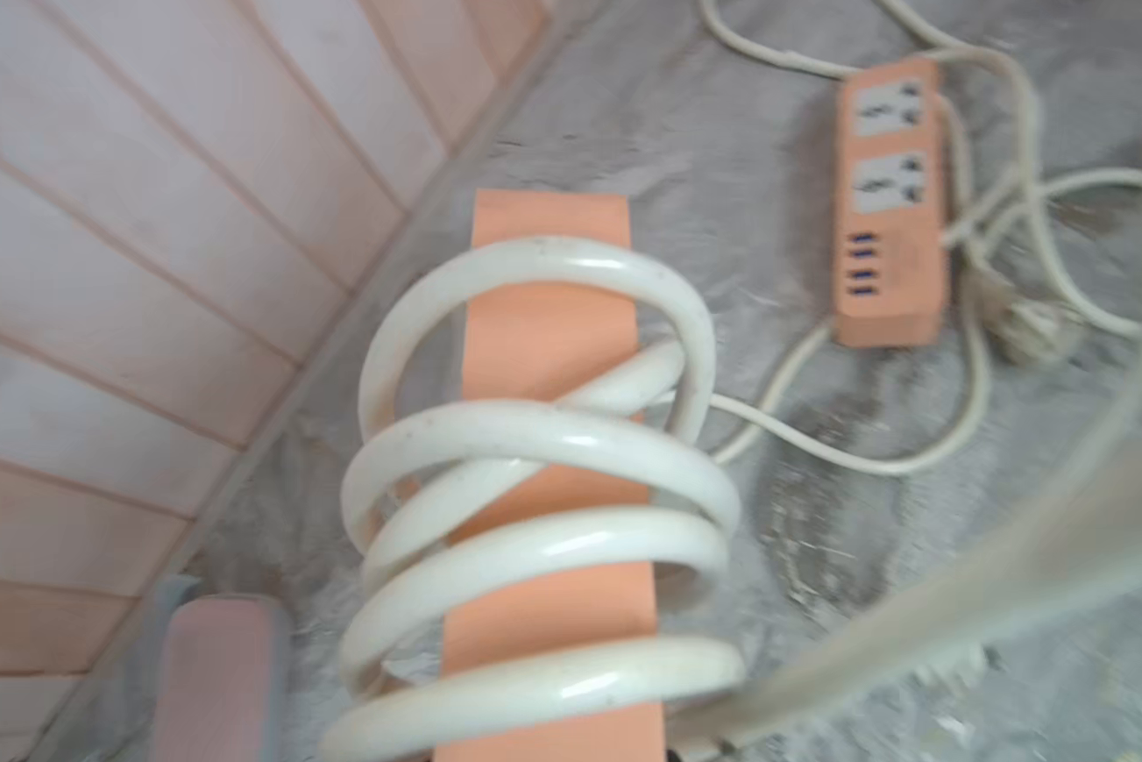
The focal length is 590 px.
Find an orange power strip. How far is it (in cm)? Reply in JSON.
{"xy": [892, 263], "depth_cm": 31.0}
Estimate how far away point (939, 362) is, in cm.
32.5
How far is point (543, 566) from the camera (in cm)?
7.7
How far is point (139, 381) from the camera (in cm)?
36.0
